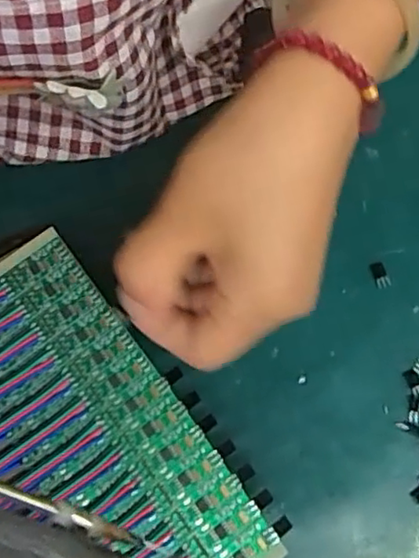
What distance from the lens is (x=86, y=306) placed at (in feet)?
0.874

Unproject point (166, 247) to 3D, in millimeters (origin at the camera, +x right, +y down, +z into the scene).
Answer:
(-15, -11, 216)

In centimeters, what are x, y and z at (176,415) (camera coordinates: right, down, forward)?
(-1.4, 5.6, 25.8)

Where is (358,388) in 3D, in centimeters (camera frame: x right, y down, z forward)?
(7.0, 5.1, 29.6)

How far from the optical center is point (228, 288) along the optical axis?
0.729ft

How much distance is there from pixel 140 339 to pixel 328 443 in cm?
10.0

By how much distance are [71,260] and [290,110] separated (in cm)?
11.7

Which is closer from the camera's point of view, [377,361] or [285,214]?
[285,214]

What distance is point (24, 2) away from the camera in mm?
187

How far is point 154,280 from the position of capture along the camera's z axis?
8.82 inches

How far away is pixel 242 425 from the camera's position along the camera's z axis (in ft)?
0.957

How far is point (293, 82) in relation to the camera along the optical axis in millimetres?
213

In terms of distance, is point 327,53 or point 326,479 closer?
point 327,53

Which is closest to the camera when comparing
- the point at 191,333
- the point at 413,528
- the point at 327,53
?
the point at 327,53

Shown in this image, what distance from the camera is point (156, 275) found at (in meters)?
0.222

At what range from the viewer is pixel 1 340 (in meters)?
0.263

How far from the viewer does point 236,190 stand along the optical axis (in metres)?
0.210

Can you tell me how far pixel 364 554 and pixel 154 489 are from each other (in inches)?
4.00

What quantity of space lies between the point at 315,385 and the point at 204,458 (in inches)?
2.73

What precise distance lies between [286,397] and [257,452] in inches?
1.12

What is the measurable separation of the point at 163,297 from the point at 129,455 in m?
0.072

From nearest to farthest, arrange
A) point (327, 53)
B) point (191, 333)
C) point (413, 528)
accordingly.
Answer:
point (327, 53) → point (191, 333) → point (413, 528)

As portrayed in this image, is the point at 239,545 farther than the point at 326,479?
No
